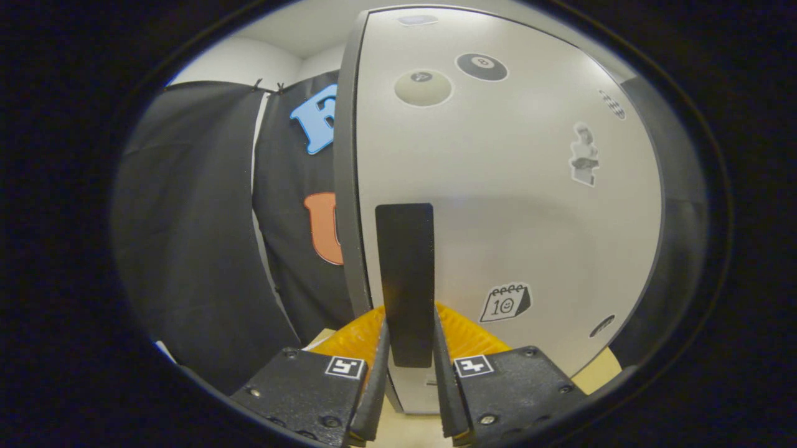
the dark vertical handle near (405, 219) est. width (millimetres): 30
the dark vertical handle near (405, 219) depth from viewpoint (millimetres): 107
